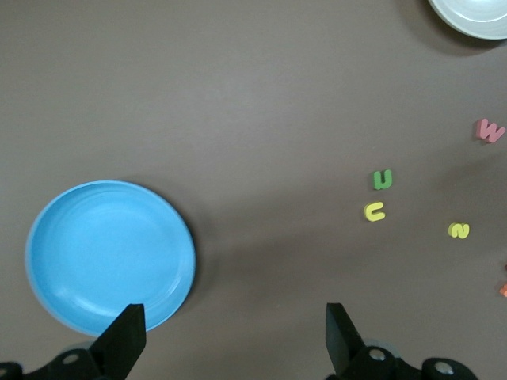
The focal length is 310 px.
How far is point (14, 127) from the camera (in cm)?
36.9
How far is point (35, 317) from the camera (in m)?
0.401
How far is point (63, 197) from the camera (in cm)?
35.9
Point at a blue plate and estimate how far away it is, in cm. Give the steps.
Position in the image: (109, 247)
Endpoints: (26, 265), (193, 247)
Apparent span = √((193 - 26)² + (265 - 247)²) = 168 px
Real span ≈ 19.7 cm
Depth = focal length · real span / apparent span = 310 · 19.7 / 168 = 36.4 cm
